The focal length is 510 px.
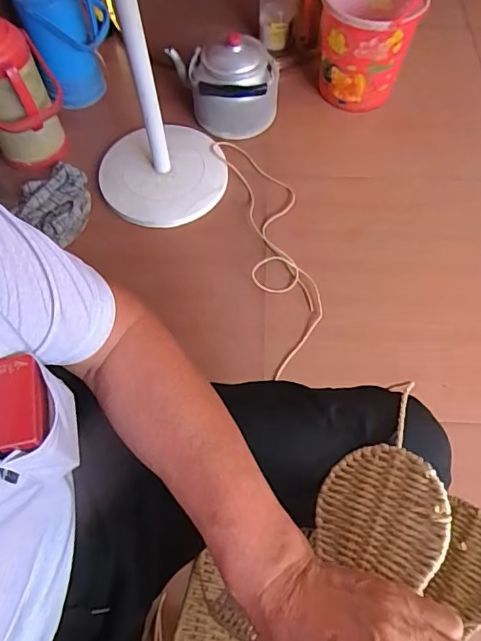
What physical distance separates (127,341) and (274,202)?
2.678 feet

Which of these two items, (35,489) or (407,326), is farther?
(407,326)

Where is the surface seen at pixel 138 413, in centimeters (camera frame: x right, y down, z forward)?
(-7.9, 7.2, 39.6)

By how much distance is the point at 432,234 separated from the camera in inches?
45.00

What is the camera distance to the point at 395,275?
1.100 m

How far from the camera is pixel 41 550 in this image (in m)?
0.376

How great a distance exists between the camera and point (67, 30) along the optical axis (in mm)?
1047

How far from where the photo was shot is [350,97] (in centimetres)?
122.6

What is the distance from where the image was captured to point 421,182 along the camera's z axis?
1.198 metres

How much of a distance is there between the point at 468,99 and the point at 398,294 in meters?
0.584

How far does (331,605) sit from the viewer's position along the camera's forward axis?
0.338 metres

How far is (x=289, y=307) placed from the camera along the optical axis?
103.8 cm

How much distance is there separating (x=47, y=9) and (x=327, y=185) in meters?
0.688

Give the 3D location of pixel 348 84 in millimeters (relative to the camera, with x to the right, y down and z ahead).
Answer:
(258, -565, 1192)

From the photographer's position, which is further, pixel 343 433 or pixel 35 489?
pixel 343 433

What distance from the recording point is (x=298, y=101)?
50.72 inches

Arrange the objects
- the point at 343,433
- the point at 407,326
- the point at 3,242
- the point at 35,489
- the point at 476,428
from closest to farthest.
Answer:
the point at 3,242, the point at 35,489, the point at 343,433, the point at 476,428, the point at 407,326

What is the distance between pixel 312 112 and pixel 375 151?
0.187 meters

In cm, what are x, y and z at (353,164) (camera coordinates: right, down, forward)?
(26.3, -36.4, 117.3)

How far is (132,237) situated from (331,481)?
0.774 m

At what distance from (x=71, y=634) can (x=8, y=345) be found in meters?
0.241

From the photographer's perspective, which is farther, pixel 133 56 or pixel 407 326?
pixel 407 326

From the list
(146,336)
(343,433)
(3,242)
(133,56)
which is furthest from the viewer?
(133,56)
